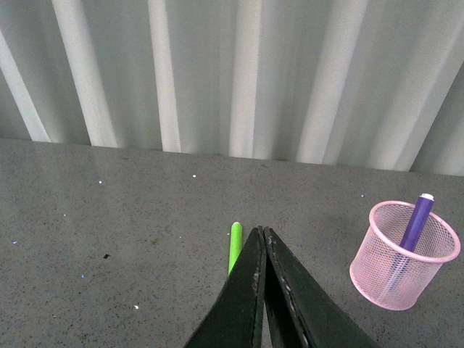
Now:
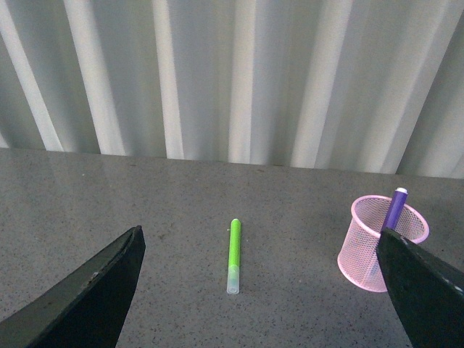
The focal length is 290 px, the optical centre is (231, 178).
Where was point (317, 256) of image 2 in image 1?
[327, 266]
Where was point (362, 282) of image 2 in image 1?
[378, 299]
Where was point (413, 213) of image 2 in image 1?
[440, 223]
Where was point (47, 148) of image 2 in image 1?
[33, 139]
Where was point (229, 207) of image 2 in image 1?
[229, 208]
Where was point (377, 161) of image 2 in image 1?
[390, 157]
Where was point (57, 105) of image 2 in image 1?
[42, 92]
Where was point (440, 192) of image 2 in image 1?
[459, 193]
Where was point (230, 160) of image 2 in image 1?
[231, 154]
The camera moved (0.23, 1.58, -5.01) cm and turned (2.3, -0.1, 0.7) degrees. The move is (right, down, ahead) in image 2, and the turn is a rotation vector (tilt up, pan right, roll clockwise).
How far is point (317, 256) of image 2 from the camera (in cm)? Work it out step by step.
In image 1: (327, 266)
Lens distortion: small
With the camera's turn undone = (327, 266) rotated by (-2.3, 0.1, -0.7) degrees = (330, 278)
Disparity in y = 278 - 256 = 22 px
Pixels from centre = 278 - 178 = 100 px
Depth = (focal length * move down - pixels from centre * move ahead) / disparity = (290 * 1.58 - 100 * (-5.01)) / 22 = (458.2 - (-501)) / 22 = 959.2 / 22 = 43.6 cm
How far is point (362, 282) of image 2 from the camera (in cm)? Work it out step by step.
In image 1: (378, 299)
Lens distortion: small
With the camera's turn undone = (378, 299) rotated by (-2.3, 0.1, -0.7) degrees = (383, 311)
Disparity in y = 311 - 282 = 29 px
Pixels from centre = 311 - 178 = 133 px
Depth = (focal length * move down - pixels from centre * move ahead) / disparity = (290 * 1.58 - 133 * (-5.01)) / 29 = (458.2 - (-666.33)) / 29 = 1124.53 / 29 = 38.8 cm
